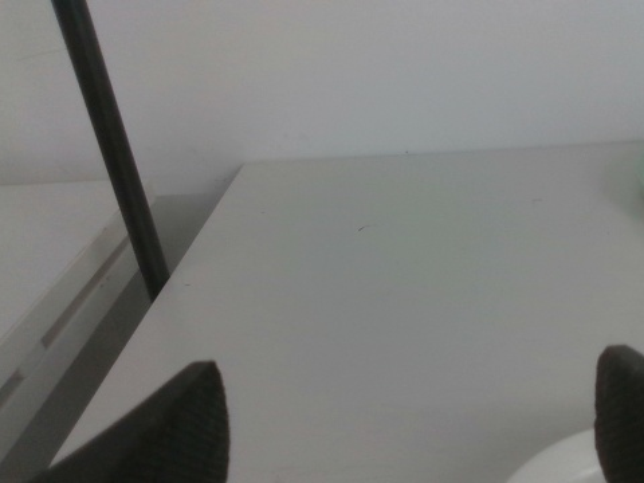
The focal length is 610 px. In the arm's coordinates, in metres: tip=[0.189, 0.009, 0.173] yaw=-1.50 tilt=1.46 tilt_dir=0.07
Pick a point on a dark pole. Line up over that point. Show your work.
Dark pole: pixel (113, 148)
Going straight down, the gripper lands: below the image
Error right in the image ≈ -0.188 m
Error up in the image ≈ 0.288 m
Image right, in the arm's axes = (cos(yaw), sin(yaw)) = (cos(-1.50), sin(-1.50)) = (0.071, -0.997)
Image up, in the arm's axes = (-sin(yaw), cos(yaw)) = (0.997, 0.071)
Move = error right × image right + error up × image up = -0.188 × (0.071, -0.997) + 0.288 × (0.997, 0.071) = (0.274, 0.208) m
Goal = tip + move = (0.189, 0.009) + (0.274, 0.208) = (0.463, 0.217) m
Length of the move = √(0.274² + 0.208²) = 0.344 m
Lined up before the move (within 0.02 m)? 0.344 ≥ 0.02, so no
